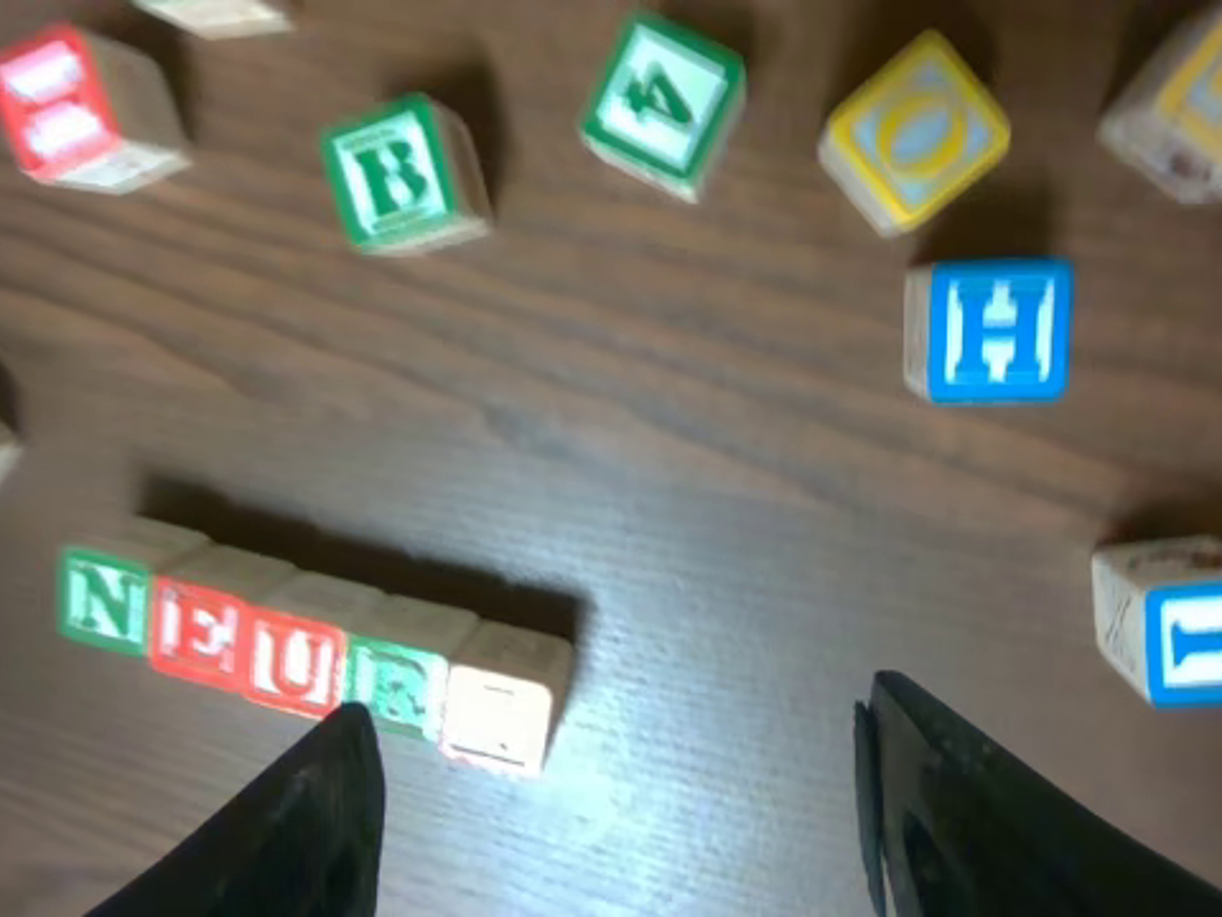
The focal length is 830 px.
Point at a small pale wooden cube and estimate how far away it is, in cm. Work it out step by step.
Pixel: (512, 663)
Opposite edges: (489, 767), (521, 630)
Size in the image = sqrt((521 - 489)^2 + (767 - 630)^2) = 141 px
True size: about 3.9 cm
Distance from the camera = focal length * true size / size in the image = 830 * 3.9 / 141 = 23.0 cm
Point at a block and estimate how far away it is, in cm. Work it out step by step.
Pixel: (1192, 602)
Opposite edges: (1187, 539), (1197, 704)
Size in the image = sqrt((1197 - 1187)^2 + (704 - 539)^2) = 165 px
True size: about 4.1 cm
Distance from the camera = focal length * true size / size in the image = 830 * 4.1 / 165 = 20.6 cm
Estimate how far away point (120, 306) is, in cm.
25.5
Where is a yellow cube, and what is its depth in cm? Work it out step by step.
Pixel: (915, 138)
Opposite edges: (867, 82), (957, 192)
Size in the image = sqrt((957 - 867)^2 + (192 - 82)^2) = 142 px
True size: about 3.1 cm
Distance from the camera = focal length * true size / size in the image = 830 * 3.1 / 142 = 18.1 cm
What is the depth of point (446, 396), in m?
0.24
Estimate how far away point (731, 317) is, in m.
0.23
